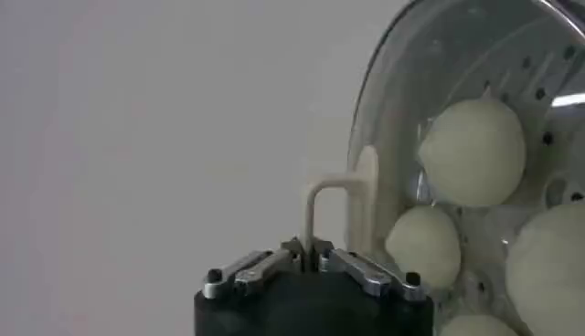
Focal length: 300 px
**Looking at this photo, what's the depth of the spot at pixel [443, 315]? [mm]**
Around 274 millimetres.

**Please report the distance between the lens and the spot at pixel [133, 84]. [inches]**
Around 18.6 inches.

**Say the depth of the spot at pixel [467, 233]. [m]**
Around 0.244 metres.

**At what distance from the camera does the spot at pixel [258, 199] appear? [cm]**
Around 51.6 centimetres.

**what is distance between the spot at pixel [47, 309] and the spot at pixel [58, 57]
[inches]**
Around 16.8 inches.

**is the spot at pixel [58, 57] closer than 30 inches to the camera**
Yes.

